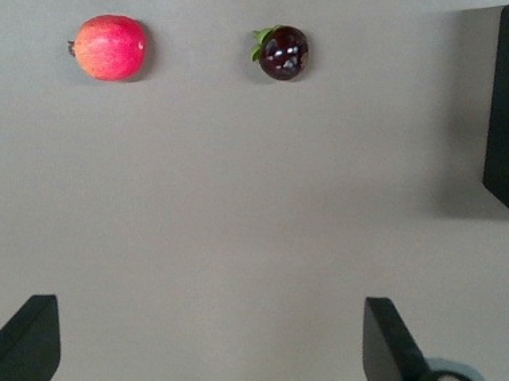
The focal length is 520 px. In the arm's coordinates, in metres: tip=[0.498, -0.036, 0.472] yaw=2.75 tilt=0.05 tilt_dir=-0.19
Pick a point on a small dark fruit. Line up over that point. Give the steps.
Small dark fruit: pixel (279, 52)
Spot straight below the gripper: (255, 140)
Gap right in the image ≈ 0.031 m
Gap up in the image ≈ 0.105 m
Image right, in the arm's axes = (cos(yaw), sin(yaw)) = (cos(2.75), sin(2.75)) = (-0.924, 0.382)
Image up, in the arm's axes = (-sin(yaw), cos(yaw)) = (-0.382, -0.924)
Move = gap right * image right + gap up * image up = 0.031 * (-0.924, 0.382) + 0.105 * (-0.382, -0.924) = (-0.069, -0.085) m
Goal = tip + move = (0.498, -0.036) + (-0.069, -0.085) = (0.429, -0.121) m
Length of the move = sqrt((-0.069)^2 + (-0.085)^2) = 0.109 m
Lined up to begin with (within 0.02 m)? 0.109 >= 0.02, so no
